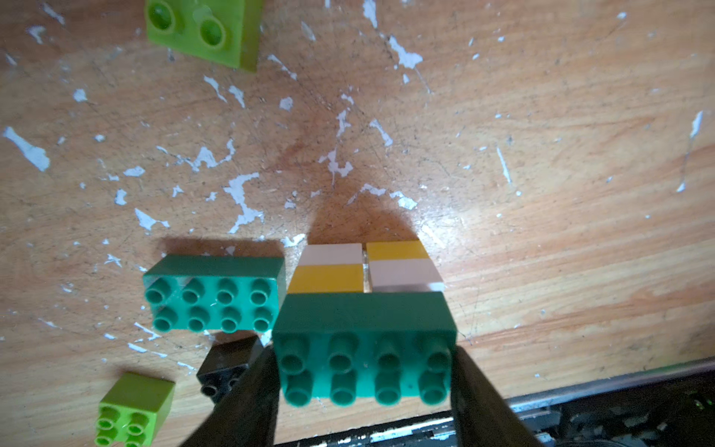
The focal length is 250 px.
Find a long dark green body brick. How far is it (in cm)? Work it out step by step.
Location: (358, 345)
Endpoints: (275, 350), (454, 348)
Size in the image = sqrt((454 - 275)**2 + (350 - 348)**2) = 179 px
Physical size ~ 6.1 cm
Depth = focal length * physical size / size in the image = 250 * 6.1 / 179 = 8.5 cm
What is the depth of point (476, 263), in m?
0.153
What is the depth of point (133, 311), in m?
0.150
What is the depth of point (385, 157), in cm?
12.7
